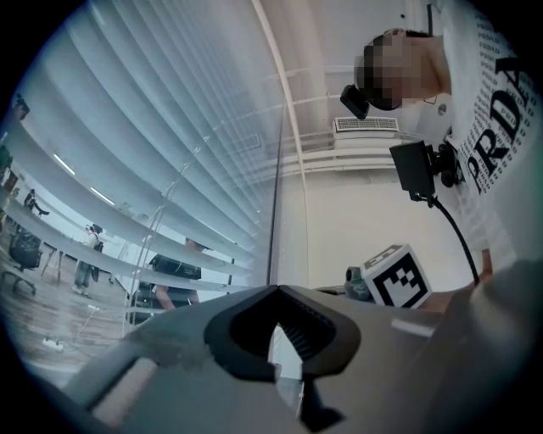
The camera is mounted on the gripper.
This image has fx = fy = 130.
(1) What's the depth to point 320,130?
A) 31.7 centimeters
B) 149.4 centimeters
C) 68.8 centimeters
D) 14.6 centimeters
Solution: B)
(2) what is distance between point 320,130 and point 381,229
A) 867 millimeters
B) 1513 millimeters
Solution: B)
